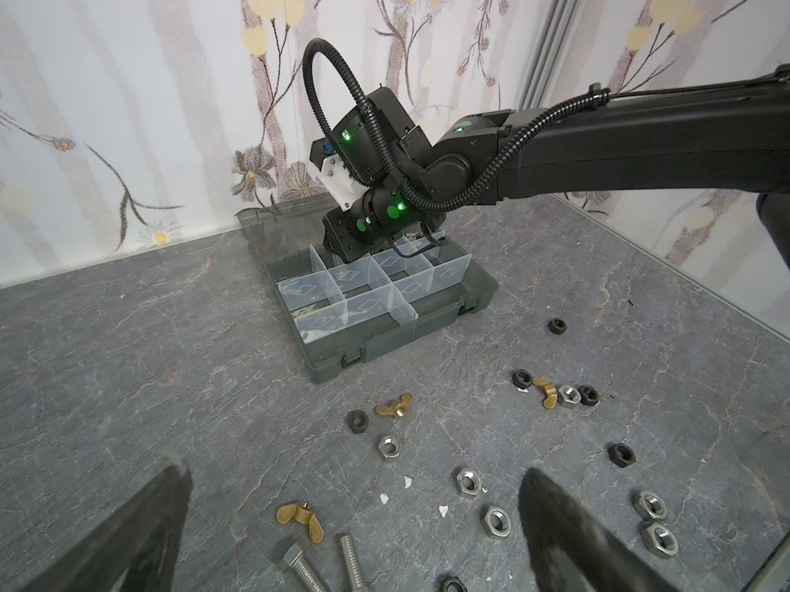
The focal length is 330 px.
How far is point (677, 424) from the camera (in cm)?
40.1
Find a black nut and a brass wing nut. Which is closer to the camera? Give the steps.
Black nut: at (620, 453), depth ~ 37.6 cm
Brass wing nut: at (297, 512), depth ~ 31.5 cm
Comparison: 31.5 < 37.6
Closer to the camera: brass wing nut
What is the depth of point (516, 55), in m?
0.753
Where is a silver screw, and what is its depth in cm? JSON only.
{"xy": [294, 558], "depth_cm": 28.5}
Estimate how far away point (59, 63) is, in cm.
43.0
